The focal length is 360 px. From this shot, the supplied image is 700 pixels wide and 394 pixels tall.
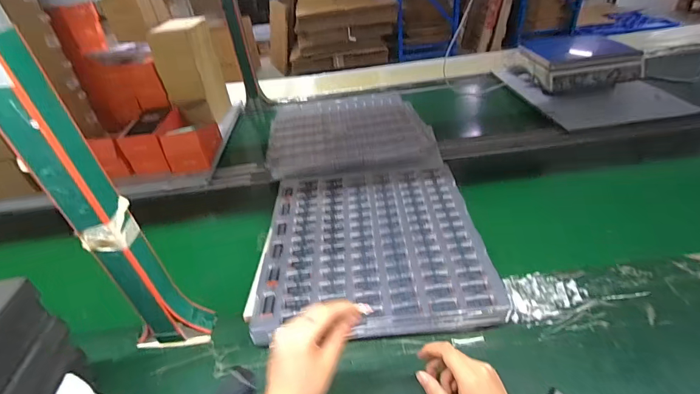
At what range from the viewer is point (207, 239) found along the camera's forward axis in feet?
4.229

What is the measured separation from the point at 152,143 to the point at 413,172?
0.705 m

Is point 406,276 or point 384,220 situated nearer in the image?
point 406,276

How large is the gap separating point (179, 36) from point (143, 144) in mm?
337

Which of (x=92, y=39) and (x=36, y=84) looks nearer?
(x=36, y=84)

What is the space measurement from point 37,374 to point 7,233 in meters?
1.021

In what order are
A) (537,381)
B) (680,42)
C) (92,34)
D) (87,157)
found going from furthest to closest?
(680,42)
(92,34)
(537,381)
(87,157)

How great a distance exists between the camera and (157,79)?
1154 mm

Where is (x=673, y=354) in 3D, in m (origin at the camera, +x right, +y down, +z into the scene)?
(0.454, 0.220, 0.493)

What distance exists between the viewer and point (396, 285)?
578 millimetres

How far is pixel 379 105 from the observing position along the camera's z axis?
1.140 meters

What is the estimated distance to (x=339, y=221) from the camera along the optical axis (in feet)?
2.367

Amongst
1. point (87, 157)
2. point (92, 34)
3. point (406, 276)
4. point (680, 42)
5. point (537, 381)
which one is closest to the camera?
point (87, 157)

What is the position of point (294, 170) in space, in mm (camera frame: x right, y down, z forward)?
(-137, -65, 894)

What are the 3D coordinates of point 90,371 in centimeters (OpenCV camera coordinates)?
(-36.9, 24.9, 51.7)

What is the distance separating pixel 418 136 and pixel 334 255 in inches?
17.58

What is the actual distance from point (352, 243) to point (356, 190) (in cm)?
16.9

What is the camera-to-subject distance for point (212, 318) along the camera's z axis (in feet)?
2.004

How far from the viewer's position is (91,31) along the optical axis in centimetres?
111.5

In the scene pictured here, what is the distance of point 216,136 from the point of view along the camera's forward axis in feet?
3.594

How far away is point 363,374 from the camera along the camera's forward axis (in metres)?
0.517

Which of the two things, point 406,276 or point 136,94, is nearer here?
point 406,276

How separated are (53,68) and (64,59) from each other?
0.128ft
